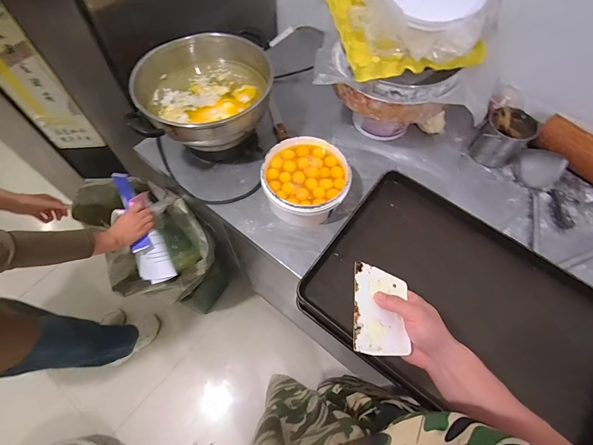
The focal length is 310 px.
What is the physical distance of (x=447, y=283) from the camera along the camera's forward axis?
0.697 meters

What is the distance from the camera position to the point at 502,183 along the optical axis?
33.61 inches

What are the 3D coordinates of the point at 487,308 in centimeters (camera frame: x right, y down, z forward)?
(40.9, 18.5, 67.5)

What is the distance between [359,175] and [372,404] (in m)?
0.566

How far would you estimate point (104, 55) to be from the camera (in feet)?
2.770

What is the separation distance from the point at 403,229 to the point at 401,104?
278mm

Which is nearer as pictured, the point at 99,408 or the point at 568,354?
the point at 568,354

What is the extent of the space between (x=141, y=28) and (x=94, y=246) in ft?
2.068

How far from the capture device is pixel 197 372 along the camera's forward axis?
1.333 meters

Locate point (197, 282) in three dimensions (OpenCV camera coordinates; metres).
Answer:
(-0.353, 0.216, 1.118)

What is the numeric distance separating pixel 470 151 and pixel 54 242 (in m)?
1.057

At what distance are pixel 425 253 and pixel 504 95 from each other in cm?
54.9

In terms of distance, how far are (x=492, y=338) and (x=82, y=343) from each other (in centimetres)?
122.0

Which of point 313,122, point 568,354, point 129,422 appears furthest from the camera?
point 129,422

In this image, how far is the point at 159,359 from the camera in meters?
1.343

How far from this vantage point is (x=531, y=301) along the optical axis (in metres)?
0.659

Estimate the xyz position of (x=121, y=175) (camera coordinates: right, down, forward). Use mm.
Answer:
(-484, -128, 863)

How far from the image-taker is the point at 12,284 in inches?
57.15

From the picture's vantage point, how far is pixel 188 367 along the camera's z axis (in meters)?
1.334

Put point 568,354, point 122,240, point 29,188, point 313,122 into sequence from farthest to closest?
point 29,188 > point 313,122 > point 122,240 > point 568,354

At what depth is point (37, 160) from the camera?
1.144m

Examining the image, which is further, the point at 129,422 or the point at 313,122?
the point at 129,422

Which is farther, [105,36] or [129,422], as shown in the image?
[129,422]
